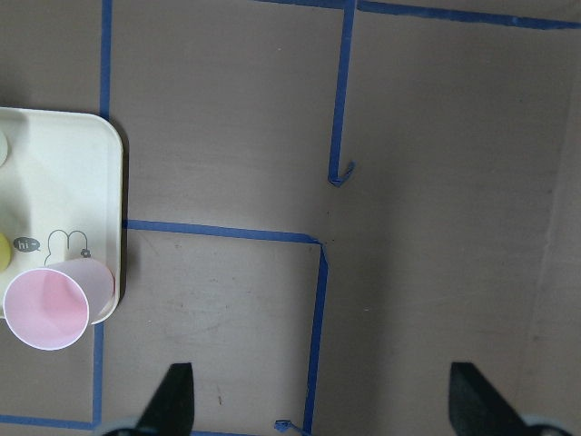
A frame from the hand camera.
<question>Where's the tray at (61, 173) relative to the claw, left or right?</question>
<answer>left</answer>
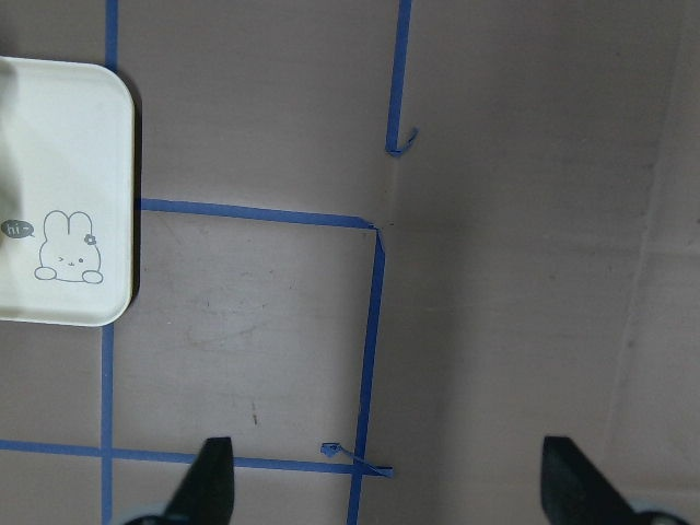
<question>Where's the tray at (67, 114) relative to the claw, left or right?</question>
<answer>left</answer>
